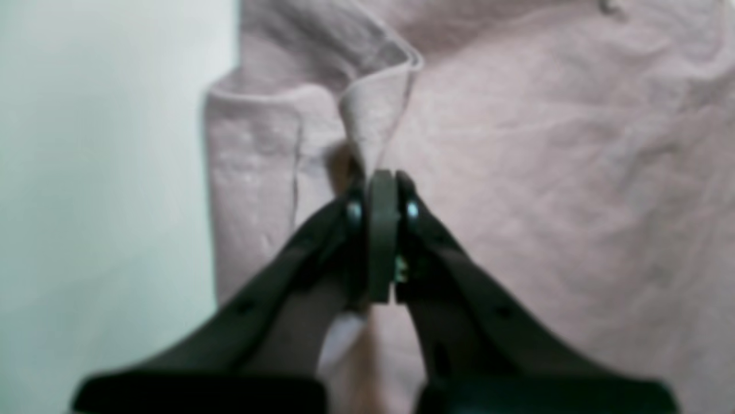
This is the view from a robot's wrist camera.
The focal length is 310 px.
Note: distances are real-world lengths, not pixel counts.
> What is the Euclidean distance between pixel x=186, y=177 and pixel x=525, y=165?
177 millimeters
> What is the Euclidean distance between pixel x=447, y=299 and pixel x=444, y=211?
97 millimeters
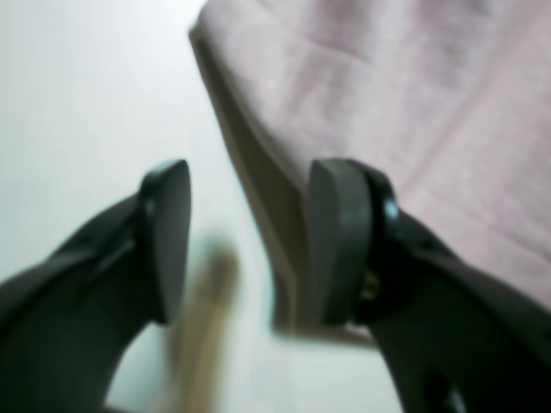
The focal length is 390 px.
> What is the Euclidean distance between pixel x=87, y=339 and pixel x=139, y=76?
107 millimeters
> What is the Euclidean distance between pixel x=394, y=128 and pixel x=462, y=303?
134 millimeters
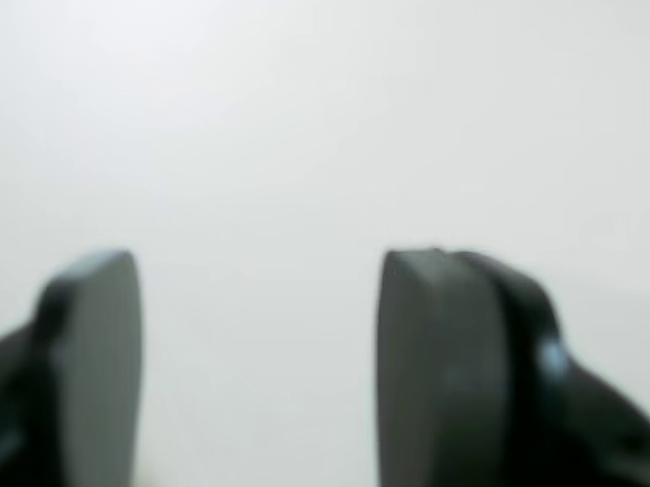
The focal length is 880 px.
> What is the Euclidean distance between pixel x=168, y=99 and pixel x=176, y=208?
23 millimeters
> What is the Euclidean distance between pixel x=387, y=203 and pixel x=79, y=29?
75 millimeters
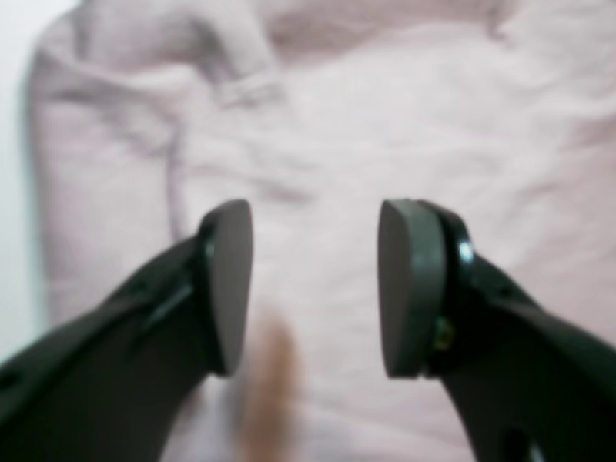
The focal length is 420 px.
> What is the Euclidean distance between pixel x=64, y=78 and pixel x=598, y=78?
338 millimeters
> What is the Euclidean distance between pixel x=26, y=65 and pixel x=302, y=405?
167 millimeters
